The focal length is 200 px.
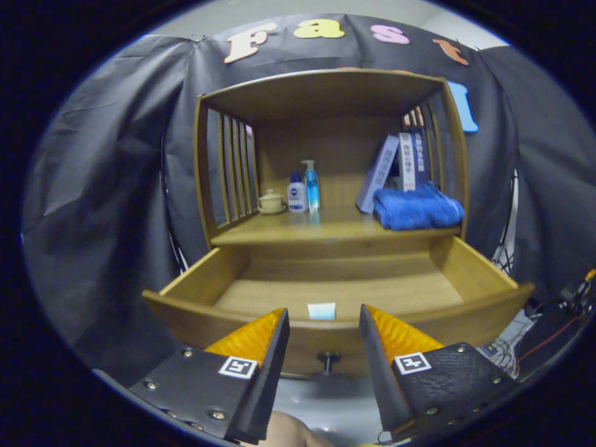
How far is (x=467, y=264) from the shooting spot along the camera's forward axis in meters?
0.26

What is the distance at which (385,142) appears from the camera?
471 mm

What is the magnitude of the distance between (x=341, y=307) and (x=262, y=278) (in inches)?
8.42

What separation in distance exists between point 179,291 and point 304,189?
0.48 metres

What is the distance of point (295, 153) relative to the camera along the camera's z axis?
2.261 ft

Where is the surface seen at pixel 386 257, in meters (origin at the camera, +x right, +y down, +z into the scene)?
(0.224, 0.099, 0.477)

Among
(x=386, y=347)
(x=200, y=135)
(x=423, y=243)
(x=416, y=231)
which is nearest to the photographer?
(x=386, y=347)

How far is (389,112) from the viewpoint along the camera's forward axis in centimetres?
54.0

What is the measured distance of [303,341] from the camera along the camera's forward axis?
6.78 inches

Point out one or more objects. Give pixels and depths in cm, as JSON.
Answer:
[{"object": "blue pump bottle", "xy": [311, 185], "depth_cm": 63.3}, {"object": "folded blue towel", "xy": [417, 210], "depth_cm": 32.6}, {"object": "small lidded cup", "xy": [270, 202], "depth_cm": 64.1}, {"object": "wooden cabinet", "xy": [326, 100], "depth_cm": 46.7}, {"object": "drawer knob", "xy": [328, 360], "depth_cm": 17.2}, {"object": "counter", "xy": [320, 232], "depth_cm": 40.2}]

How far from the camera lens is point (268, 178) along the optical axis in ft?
2.40

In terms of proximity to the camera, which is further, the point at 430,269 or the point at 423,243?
the point at 423,243

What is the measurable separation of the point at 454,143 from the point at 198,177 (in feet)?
1.77

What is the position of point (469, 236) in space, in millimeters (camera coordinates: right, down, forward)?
(756, 60, 665)

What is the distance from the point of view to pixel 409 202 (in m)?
0.34

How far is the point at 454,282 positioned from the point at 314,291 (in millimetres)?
292

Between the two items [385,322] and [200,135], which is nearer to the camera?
[385,322]

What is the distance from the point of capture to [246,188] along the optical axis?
640mm
